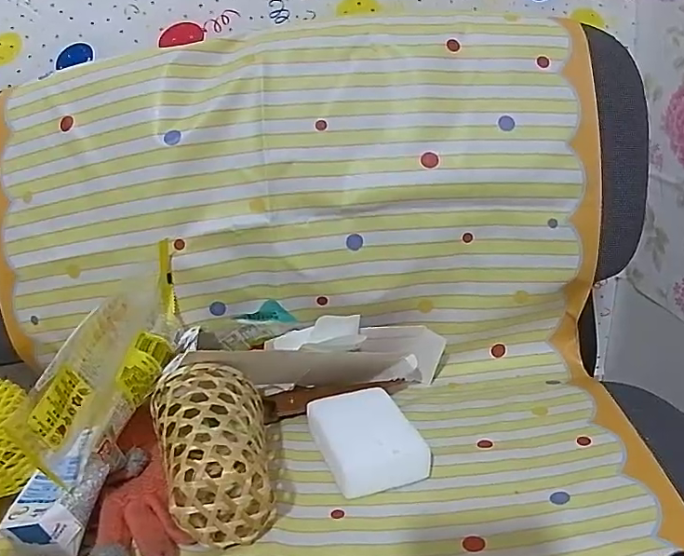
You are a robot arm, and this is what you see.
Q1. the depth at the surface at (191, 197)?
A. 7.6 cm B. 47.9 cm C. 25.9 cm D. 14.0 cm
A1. B

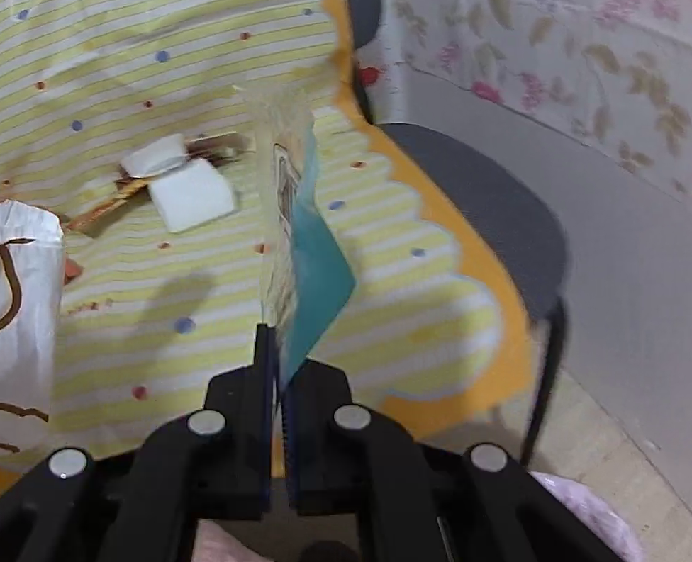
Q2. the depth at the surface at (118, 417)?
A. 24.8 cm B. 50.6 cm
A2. A

